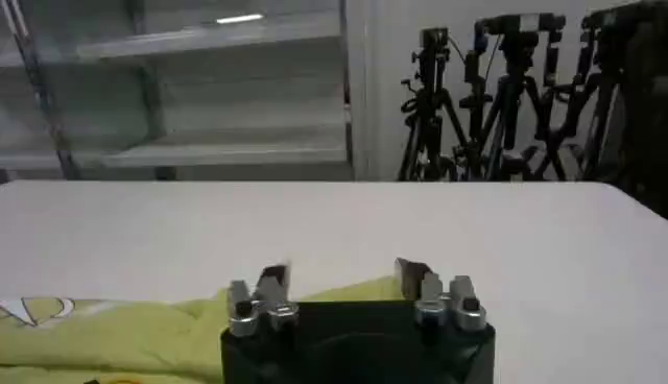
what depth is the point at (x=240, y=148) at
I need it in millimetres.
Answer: 1176 millimetres
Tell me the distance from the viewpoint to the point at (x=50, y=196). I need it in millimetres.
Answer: 656 millimetres
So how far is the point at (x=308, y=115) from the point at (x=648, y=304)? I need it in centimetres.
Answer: 127.1 centimetres
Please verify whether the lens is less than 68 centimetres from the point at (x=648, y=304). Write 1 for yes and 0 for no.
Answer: 1
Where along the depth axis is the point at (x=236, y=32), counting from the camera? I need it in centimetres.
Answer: 100.3 centimetres
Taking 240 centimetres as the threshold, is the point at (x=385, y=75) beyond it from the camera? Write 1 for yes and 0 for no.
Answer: 0
